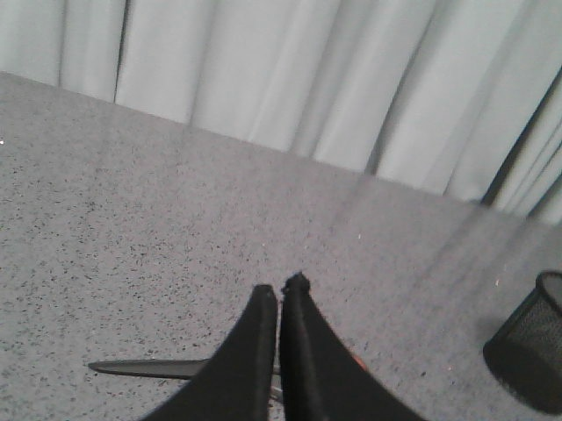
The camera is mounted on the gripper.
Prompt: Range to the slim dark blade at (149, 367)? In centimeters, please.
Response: 29.2 cm

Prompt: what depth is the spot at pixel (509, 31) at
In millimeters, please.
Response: 602 mm

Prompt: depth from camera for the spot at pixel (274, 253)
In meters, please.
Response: 0.445 m

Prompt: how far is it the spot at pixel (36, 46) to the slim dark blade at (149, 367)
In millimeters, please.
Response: 459 mm

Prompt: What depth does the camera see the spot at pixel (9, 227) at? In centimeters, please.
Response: 35.3 cm

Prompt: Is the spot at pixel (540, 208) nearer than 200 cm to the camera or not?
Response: yes

